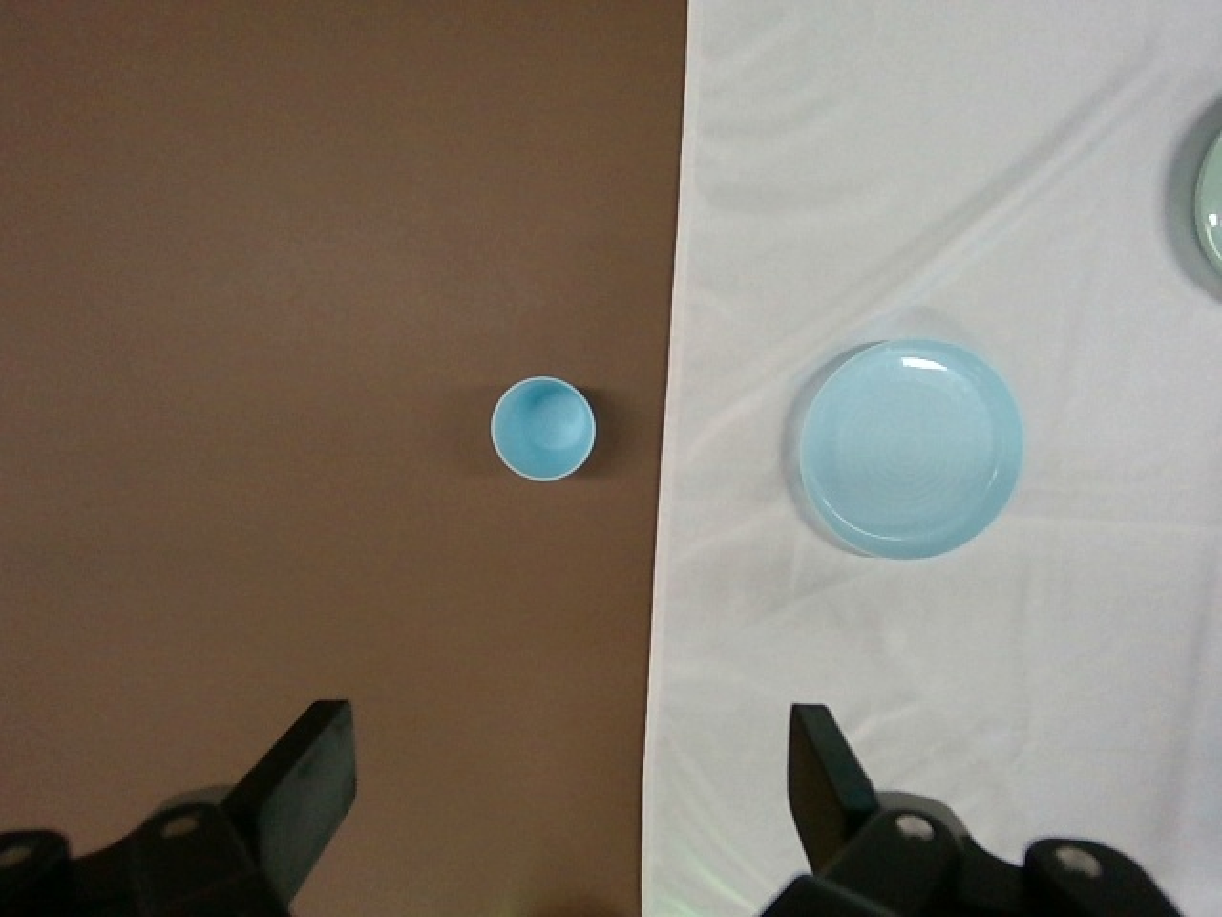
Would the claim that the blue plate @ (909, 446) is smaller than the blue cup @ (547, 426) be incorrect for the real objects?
Yes
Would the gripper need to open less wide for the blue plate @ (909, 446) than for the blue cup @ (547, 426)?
No
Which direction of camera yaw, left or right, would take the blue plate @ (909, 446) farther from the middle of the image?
Left
